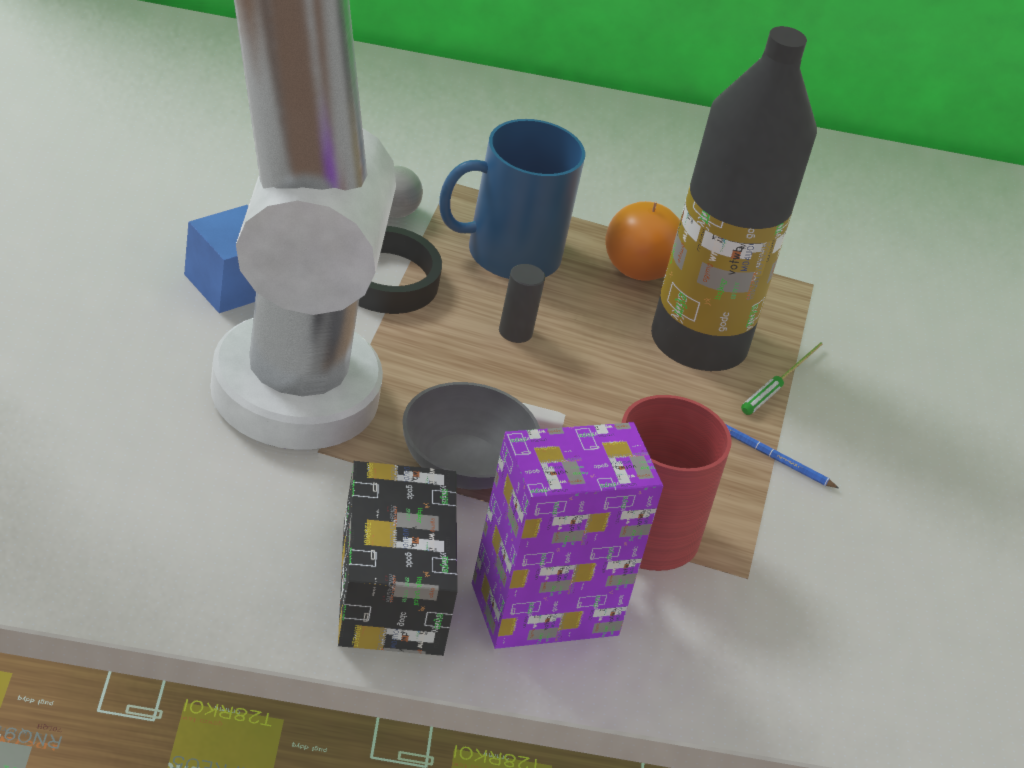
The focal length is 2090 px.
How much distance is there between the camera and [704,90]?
213.0cm

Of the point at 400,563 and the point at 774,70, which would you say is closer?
the point at 400,563

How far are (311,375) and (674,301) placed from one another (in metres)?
0.337

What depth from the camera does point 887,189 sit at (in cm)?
207.0

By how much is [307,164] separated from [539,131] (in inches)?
15.61

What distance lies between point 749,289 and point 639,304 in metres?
0.138

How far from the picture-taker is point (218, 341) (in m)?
1.733

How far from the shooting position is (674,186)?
2013mm

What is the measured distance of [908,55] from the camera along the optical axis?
82.08 inches

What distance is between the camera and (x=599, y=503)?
57.08 inches

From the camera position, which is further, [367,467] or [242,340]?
[242,340]

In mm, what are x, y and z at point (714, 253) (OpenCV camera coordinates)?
(167, -108, 1730)

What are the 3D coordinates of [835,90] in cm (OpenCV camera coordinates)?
(32.7, -29.7, 211.7)

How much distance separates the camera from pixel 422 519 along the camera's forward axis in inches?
59.70

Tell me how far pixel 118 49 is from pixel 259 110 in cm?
59.4

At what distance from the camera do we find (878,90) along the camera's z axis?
6.934ft

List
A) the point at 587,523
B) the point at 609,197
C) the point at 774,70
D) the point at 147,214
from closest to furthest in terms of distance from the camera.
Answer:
the point at 587,523 → the point at 774,70 → the point at 147,214 → the point at 609,197
